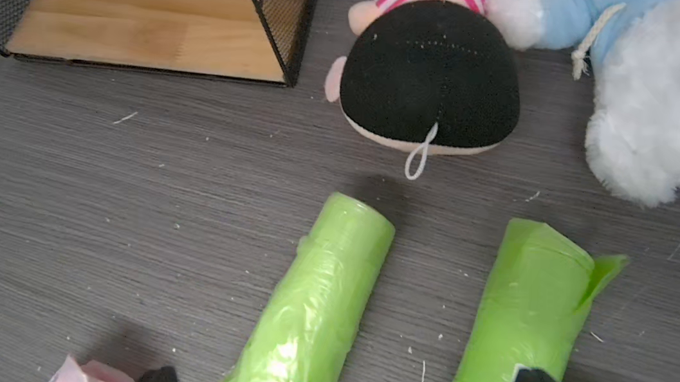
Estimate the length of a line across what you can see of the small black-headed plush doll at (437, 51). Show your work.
True span ≈ 11.9 cm
Endpoints: (327, 80), (500, 35)
Span in pixels = √((500 - 327)² + (80 - 35)²) = 179 px
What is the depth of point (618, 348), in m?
0.260
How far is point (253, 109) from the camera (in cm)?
36.7
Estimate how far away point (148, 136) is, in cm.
37.3
